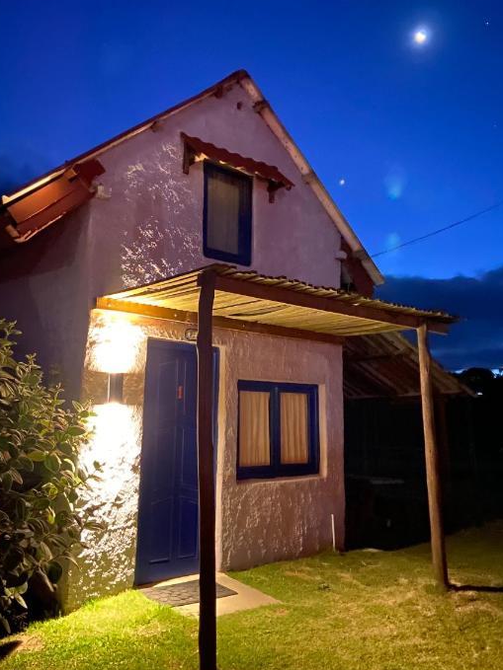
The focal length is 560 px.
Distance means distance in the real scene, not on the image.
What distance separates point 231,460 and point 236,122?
522cm

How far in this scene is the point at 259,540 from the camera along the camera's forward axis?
25.8ft

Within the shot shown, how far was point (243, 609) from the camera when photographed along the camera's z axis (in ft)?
20.2

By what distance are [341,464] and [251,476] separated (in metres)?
1.76

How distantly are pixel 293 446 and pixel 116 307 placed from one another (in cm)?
377

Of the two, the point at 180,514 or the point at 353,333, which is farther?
the point at 353,333

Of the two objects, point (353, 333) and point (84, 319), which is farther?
point (353, 333)

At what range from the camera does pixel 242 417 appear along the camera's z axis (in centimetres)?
806

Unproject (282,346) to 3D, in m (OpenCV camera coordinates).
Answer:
(0.47, 0.17, 8.47)

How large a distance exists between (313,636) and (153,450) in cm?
278

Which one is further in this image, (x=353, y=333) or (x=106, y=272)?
(x=353, y=333)

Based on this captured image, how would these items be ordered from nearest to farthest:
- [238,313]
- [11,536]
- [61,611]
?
[11,536], [61,611], [238,313]

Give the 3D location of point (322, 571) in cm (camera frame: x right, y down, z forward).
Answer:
(96, 319, 773)

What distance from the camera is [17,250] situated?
7727 mm

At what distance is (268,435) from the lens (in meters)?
8.38

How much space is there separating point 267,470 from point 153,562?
2.09m

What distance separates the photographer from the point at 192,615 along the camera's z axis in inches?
236

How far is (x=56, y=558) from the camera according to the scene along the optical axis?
5.47 m

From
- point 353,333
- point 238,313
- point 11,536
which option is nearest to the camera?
point 11,536

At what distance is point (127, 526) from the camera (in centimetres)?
662

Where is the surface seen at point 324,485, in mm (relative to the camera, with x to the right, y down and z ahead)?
(1136, 2332, 8790)

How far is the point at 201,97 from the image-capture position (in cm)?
812

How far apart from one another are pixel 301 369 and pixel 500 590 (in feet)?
12.6
